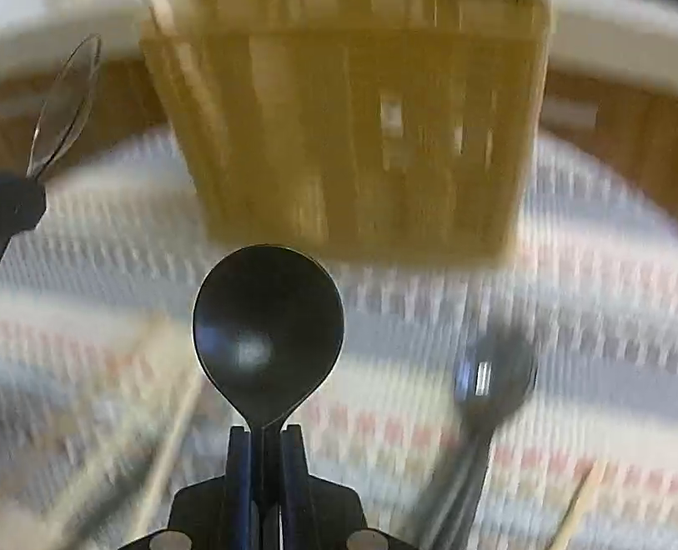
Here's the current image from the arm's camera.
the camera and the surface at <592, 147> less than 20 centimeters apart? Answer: no
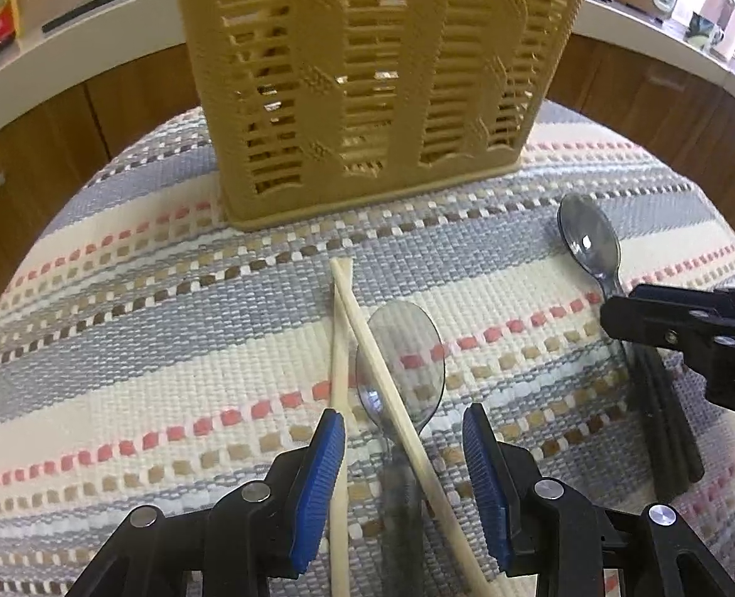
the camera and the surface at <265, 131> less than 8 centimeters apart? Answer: no
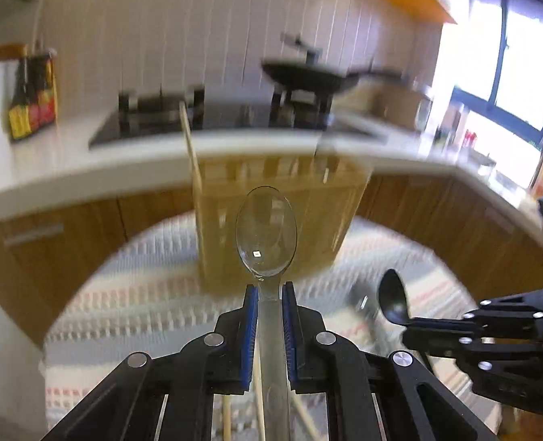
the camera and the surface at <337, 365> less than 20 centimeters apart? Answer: yes
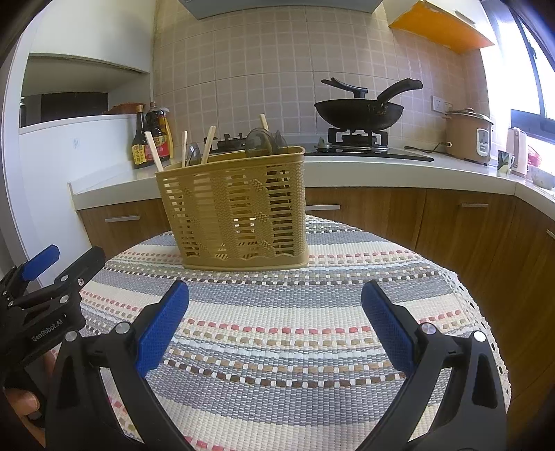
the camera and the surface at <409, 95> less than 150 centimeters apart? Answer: yes
